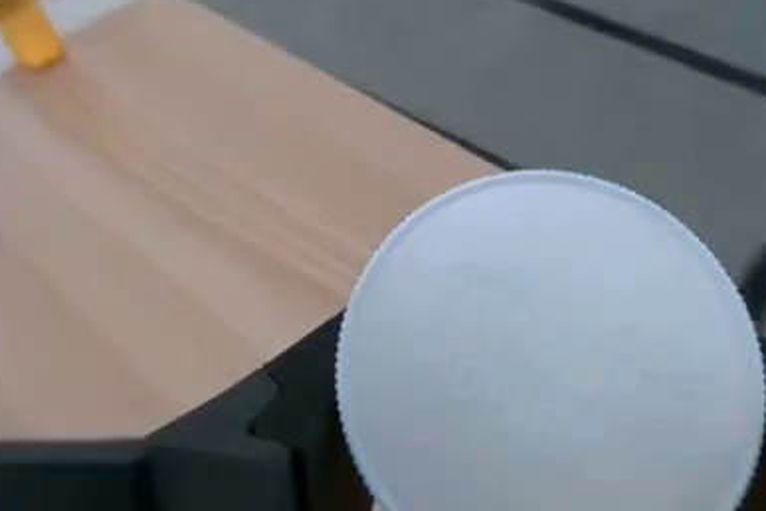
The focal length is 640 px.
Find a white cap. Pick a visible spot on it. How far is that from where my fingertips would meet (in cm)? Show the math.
Where the fingertips would meet: at (518, 315), depth ≈ 10.9 cm
White cap: at (549, 365), depth ≈ 6.6 cm
Ahead = object depth - fingertip depth = 6.6 - 10.9 = -4.3 cm
Right of the fingertips ≈ -0.1 cm
Down from the fingertips ≈ -0.2 cm
Straight-line distance = √(ahead² + right² + down²) = √((-4.3)² + (-0.1)² + (-0.2)²) = 4.3 cm
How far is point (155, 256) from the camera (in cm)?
25.0
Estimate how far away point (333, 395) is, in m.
0.070
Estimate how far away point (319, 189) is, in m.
0.269
